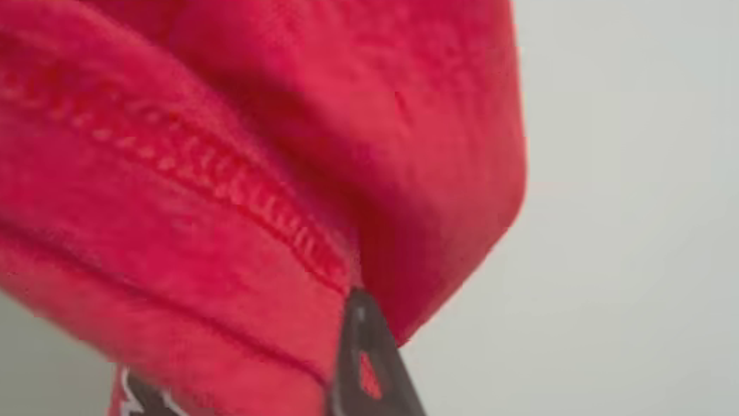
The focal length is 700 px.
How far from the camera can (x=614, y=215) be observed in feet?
1.791

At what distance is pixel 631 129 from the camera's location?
530 mm

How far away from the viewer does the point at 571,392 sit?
1.923 ft

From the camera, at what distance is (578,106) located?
1.820 feet

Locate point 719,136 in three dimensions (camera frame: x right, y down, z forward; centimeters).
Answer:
(24.5, -5.0, 49.1)

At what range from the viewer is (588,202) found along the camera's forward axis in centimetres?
55.9

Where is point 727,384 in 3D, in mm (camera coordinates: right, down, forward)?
(268, 132, 503)

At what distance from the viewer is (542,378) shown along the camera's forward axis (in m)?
0.603

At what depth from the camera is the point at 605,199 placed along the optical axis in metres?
0.549

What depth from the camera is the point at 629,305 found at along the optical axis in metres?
0.545

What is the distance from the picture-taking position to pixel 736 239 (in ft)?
1.605
